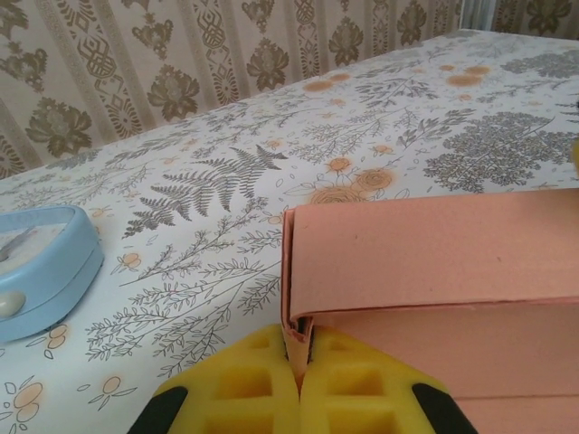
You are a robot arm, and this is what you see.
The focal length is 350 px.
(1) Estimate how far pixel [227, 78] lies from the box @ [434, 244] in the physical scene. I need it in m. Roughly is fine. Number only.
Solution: 0.47
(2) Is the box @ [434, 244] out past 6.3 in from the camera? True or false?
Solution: False
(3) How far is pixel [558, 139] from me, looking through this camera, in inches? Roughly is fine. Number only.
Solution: 12
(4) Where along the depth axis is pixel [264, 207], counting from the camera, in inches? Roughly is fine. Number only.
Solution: 11
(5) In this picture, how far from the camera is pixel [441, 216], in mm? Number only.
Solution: 86
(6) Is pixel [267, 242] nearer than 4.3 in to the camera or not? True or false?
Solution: False
